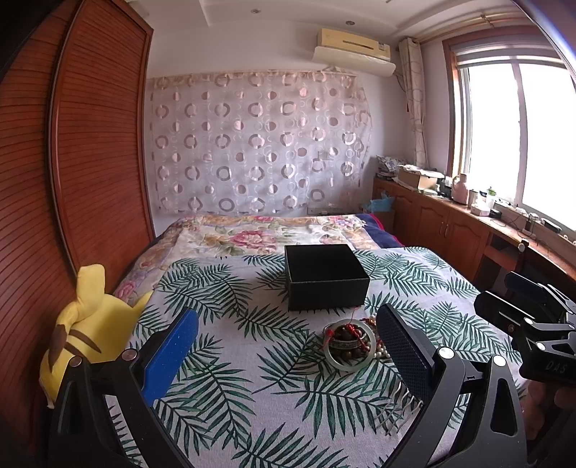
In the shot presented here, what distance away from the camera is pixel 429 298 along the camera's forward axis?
0.354 m

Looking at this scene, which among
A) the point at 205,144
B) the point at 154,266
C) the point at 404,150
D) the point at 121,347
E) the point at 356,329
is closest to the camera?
the point at 356,329

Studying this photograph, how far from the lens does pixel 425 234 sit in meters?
1.530

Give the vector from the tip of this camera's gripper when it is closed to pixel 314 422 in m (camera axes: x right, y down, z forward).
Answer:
(0.029, 0.151, 0.046)

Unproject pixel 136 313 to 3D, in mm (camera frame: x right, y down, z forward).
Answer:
(-423, 192, 495)

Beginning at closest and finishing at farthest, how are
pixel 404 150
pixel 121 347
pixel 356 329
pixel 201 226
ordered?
pixel 356 329, pixel 121 347, pixel 201 226, pixel 404 150

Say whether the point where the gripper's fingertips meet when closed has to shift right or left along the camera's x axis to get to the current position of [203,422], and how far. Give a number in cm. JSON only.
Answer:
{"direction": "left", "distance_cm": 8.9}

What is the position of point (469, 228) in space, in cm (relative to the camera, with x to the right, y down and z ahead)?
(119.3, -10.9, 108.2)

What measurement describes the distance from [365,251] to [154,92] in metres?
2.382

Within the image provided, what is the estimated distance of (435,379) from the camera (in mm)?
55

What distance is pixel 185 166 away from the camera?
1926mm

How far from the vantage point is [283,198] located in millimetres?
2225

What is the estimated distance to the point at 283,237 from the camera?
130.0cm

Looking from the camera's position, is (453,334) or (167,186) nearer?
(453,334)

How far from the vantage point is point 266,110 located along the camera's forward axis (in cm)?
182.5

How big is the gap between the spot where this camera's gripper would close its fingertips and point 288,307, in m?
0.230

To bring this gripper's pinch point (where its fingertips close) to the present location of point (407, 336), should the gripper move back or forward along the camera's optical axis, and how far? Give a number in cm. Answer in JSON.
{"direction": "back", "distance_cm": 5.2}

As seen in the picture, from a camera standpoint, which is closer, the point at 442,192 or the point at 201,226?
the point at 201,226

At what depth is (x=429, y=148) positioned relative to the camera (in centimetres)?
176.2

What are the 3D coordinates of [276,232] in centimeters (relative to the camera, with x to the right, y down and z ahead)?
(-6.8, -7.9, 137.1)

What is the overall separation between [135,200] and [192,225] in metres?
0.416

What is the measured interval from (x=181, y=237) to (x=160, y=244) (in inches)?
5.09

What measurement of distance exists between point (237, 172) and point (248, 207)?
0.376 m

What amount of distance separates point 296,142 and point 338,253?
1869 millimetres

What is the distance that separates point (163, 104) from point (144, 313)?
7.266 ft

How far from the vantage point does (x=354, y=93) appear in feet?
5.983

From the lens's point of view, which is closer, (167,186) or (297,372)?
(297,372)
